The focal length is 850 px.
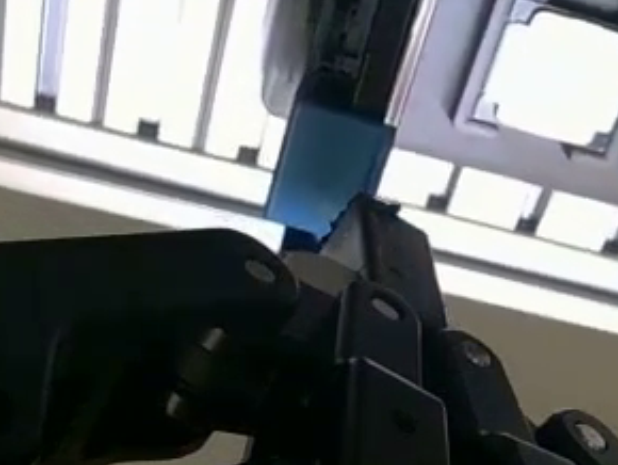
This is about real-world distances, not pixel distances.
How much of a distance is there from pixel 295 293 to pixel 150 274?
21 mm

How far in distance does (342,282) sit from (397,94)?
0.047 meters

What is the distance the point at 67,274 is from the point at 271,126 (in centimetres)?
24.7

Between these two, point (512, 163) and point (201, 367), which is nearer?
point (201, 367)

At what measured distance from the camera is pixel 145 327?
0.320ft

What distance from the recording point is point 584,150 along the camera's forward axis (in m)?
0.317

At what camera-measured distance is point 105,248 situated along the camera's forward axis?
10.3 centimetres

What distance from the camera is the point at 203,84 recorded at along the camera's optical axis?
1.083ft

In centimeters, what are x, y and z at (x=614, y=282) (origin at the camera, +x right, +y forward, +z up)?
(13.4, 36.3, -2.2)

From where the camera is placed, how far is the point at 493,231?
35.3cm

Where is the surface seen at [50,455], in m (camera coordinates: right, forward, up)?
(-0.029, 0.095, -0.025)

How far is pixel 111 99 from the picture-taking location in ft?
1.100

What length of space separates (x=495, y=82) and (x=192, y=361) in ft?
0.738

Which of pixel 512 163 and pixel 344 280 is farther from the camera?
pixel 512 163

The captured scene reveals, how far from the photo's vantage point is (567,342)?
1.346 m

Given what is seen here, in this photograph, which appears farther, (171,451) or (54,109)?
(54,109)

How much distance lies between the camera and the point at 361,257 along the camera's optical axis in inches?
5.62

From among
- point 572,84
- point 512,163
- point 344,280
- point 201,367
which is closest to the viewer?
point 201,367

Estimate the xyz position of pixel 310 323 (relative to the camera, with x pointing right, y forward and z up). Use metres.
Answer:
(0.000, 0.116, -0.013)

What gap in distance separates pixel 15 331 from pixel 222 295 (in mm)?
28

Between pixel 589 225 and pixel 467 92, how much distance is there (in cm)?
8.6

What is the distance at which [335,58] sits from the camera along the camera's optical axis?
0.535ft

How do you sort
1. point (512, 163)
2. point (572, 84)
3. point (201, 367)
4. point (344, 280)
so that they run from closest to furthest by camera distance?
point (201, 367) → point (344, 280) → point (572, 84) → point (512, 163)
